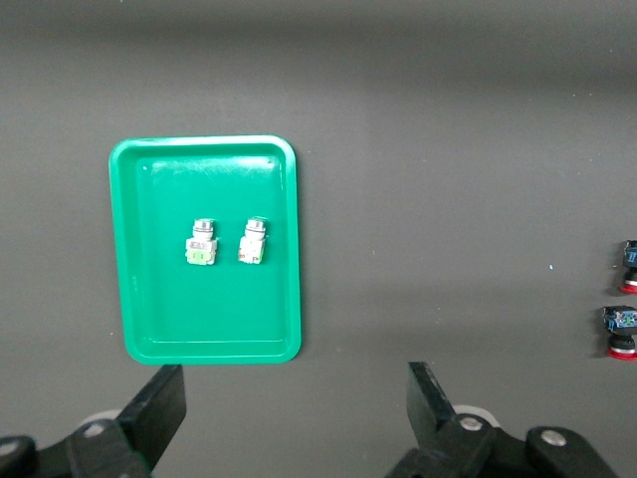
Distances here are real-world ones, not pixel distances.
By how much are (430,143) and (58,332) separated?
0.640 m

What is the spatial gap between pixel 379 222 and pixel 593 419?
0.467 m

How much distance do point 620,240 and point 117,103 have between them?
76.9 centimetres

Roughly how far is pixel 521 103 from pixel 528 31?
9.7 centimetres

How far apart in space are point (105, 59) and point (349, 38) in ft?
1.153

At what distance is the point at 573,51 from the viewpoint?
53.8 cm

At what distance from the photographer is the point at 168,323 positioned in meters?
0.596

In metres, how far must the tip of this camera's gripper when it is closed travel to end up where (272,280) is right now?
0.426

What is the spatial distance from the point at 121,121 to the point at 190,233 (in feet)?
0.620

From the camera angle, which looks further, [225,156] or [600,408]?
[600,408]

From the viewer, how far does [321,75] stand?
1.796ft

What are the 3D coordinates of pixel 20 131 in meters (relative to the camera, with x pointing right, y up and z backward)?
(-0.443, 0.164, -0.563)

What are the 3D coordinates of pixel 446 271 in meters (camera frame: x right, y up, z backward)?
(0.188, -0.042, -0.581)

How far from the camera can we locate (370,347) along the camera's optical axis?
59.8 cm

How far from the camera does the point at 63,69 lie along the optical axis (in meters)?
0.551

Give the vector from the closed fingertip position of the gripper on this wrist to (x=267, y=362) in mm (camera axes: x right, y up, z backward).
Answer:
(-70, -116, -409)

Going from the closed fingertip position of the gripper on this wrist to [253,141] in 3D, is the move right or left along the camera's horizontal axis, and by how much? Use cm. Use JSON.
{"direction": "left", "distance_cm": 8.4}

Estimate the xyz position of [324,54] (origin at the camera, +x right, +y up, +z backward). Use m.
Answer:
(0.005, 0.268, -0.544)

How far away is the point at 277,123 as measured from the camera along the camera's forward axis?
557 millimetres

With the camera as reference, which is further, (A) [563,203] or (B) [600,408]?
(B) [600,408]

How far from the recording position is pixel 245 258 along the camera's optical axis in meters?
0.546

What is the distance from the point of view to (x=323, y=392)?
0.609 metres

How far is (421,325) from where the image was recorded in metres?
0.592

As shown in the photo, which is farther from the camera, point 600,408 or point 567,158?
point 600,408

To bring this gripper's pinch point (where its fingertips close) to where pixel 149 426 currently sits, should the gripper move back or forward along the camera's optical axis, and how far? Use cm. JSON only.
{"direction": "back", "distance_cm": 4.3}
